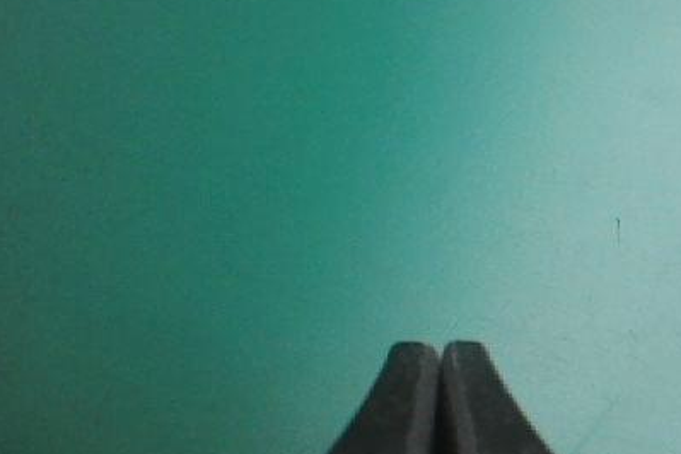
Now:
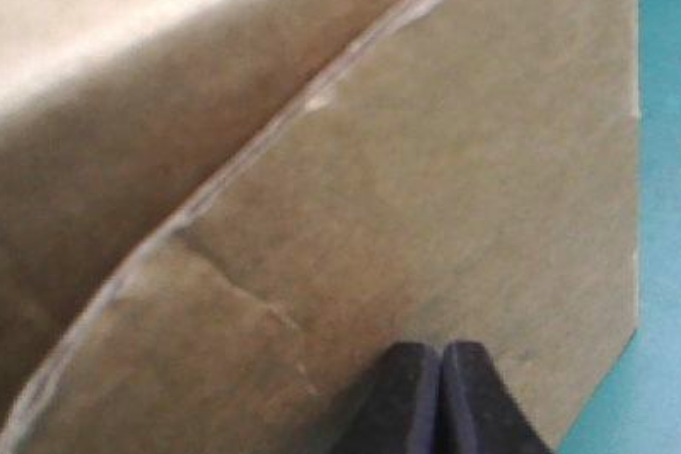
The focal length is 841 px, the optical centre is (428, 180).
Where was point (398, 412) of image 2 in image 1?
on the gripper
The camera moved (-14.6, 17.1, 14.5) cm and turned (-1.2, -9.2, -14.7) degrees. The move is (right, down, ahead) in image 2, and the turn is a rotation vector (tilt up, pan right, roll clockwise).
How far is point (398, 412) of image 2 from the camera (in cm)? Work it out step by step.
In image 1: it moves with the camera, so can't triangulate
Depth ~ 9.6 cm
